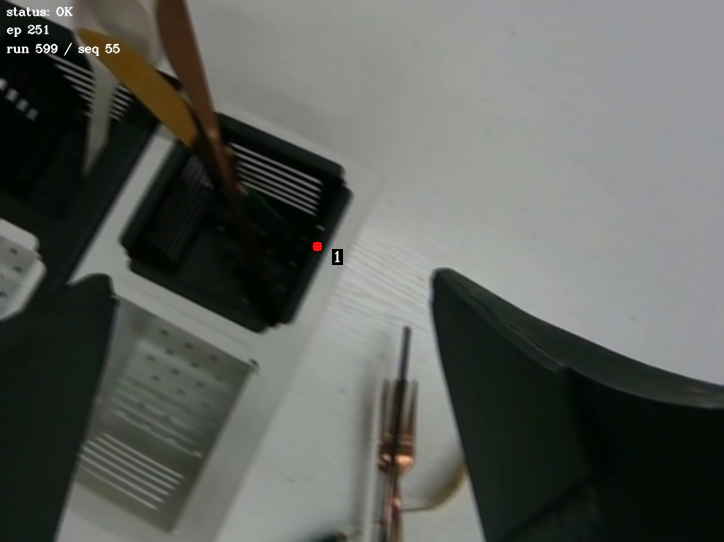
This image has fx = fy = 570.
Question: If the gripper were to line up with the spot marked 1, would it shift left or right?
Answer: right

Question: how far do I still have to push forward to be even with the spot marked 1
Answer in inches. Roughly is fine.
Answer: 3 inches

